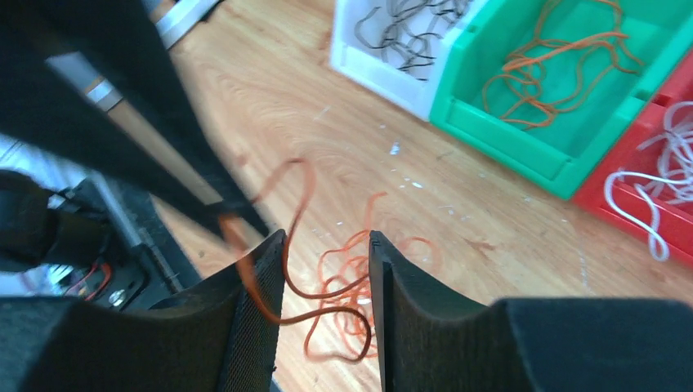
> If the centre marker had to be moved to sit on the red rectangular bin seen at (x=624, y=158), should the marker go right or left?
right
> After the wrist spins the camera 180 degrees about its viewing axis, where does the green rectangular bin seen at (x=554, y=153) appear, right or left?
left
